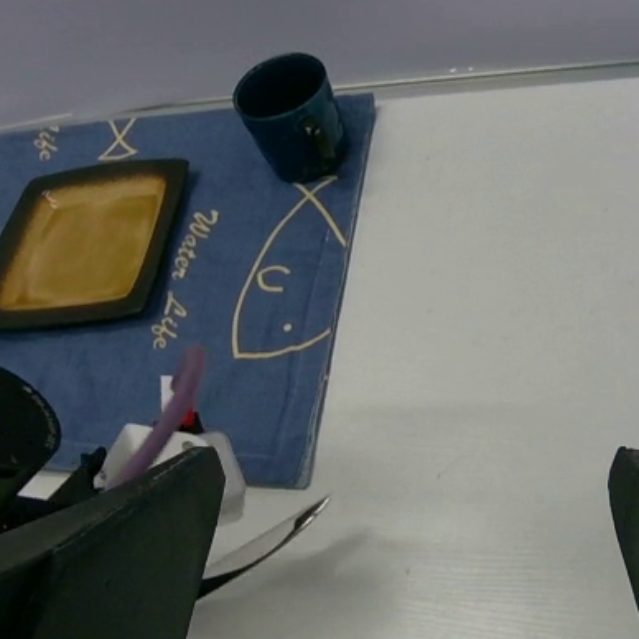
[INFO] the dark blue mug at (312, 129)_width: 8 cm
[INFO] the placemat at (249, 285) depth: 57 cm
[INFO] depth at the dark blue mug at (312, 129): 57 cm
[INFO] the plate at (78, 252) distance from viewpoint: 64 cm
